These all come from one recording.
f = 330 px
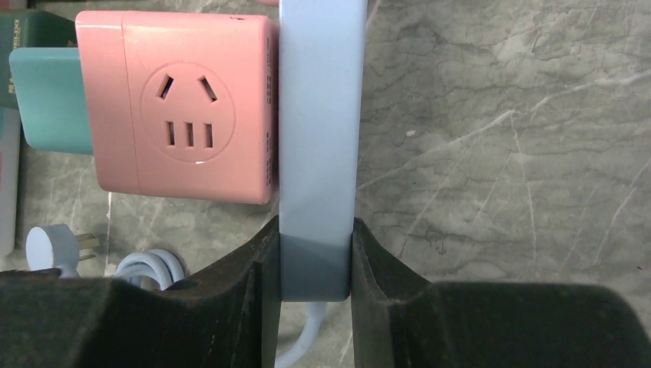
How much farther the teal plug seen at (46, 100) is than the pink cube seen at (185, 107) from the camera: 2.2cm.
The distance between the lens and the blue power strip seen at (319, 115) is 10.8cm.
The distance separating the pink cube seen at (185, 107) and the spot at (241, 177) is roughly 2.8cm.
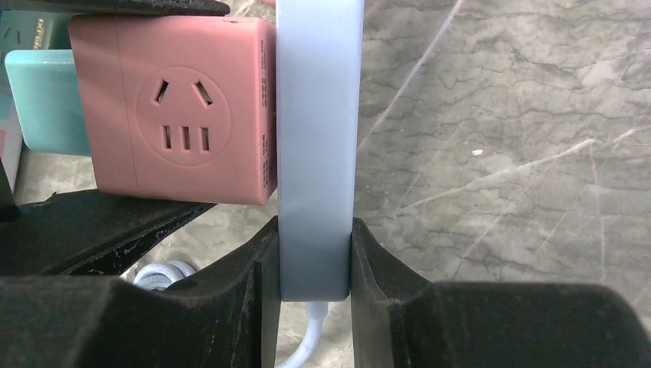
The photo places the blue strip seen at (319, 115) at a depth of 10.8cm.
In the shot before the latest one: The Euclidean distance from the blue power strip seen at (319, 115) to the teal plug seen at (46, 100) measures 10.6cm.
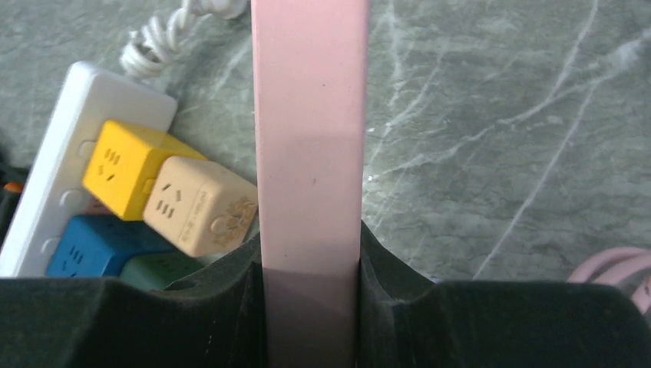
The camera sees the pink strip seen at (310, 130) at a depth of 8.5cm.
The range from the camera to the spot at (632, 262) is 20.0cm.
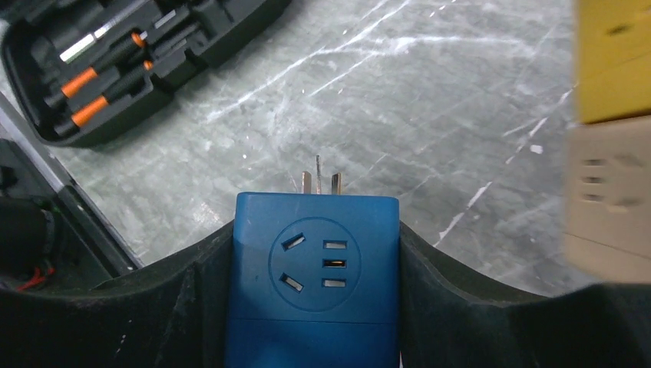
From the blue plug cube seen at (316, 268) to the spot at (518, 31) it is 23.2cm.
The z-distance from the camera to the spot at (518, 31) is 23.7cm.
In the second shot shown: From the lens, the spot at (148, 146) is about 10.7cm away.
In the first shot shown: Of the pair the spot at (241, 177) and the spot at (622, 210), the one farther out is the spot at (622, 210).
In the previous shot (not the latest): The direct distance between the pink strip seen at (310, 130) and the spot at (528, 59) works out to 20.8cm.
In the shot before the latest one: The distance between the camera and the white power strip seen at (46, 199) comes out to 24.7cm.
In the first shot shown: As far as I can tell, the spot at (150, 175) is 11.0cm from the camera.
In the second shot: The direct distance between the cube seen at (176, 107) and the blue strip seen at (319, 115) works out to 4.4cm.
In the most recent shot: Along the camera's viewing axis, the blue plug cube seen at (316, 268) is 11.2cm out.
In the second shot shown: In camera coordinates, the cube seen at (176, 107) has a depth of 10.3cm.
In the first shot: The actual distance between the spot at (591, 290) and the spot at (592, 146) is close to 14.2cm.
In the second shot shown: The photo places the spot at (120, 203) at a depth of 11.8cm.
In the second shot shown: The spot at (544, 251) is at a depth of 15.2cm.
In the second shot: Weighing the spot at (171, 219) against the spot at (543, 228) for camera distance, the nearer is the spot at (171, 219).
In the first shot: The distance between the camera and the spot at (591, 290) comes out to 3.3cm.
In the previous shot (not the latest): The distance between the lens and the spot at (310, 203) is 8.9cm.
